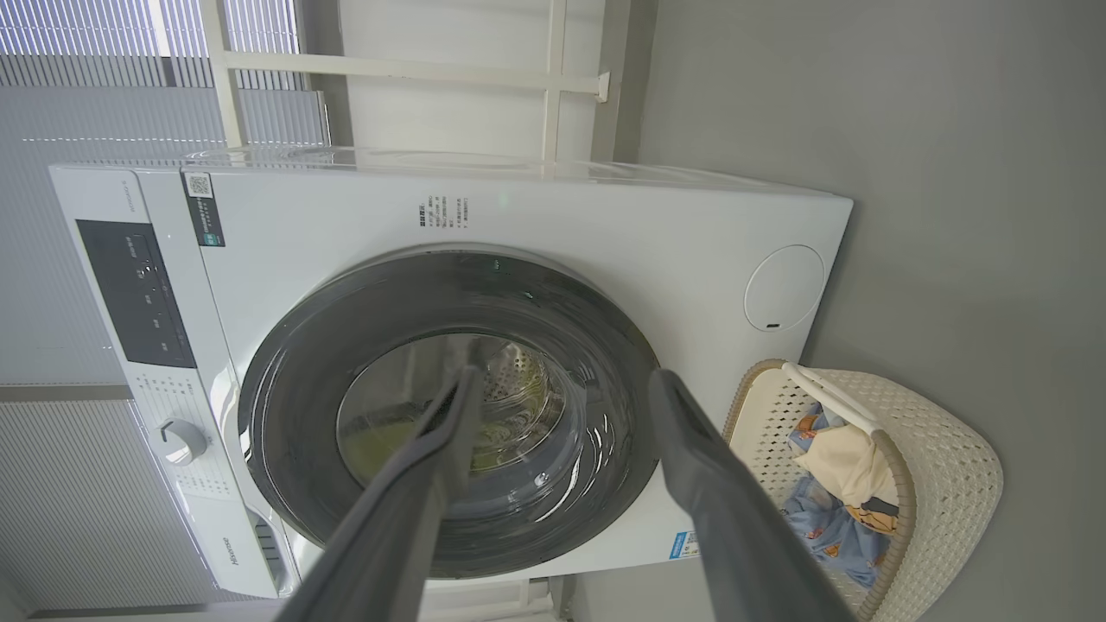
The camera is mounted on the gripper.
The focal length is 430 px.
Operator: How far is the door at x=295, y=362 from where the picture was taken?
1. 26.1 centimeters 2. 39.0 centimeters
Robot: 2. 39.0 centimeters
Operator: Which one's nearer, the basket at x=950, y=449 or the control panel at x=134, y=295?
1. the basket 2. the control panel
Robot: 1. the basket
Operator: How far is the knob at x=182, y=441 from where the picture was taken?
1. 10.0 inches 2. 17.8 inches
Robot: 2. 17.8 inches
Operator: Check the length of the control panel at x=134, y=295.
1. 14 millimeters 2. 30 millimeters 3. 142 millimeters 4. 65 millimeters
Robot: 3. 142 millimeters
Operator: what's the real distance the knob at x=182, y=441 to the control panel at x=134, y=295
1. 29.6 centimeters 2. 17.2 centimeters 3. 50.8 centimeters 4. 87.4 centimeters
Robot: 2. 17.2 centimeters
